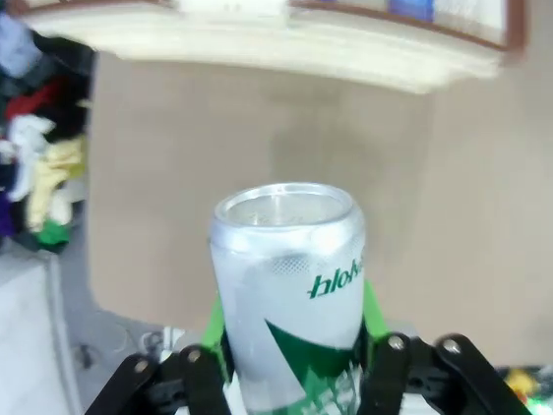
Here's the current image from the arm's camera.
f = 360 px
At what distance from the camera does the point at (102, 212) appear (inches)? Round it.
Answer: Around 18 in.
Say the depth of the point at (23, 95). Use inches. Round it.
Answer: Maybe 43 in.
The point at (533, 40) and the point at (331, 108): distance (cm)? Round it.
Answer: Approximately 30 cm.
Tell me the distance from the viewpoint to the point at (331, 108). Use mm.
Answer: Somewhere near 394 mm.
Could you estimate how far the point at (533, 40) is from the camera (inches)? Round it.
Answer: Looks like 14 in.
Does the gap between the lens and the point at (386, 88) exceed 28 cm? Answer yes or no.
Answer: Yes
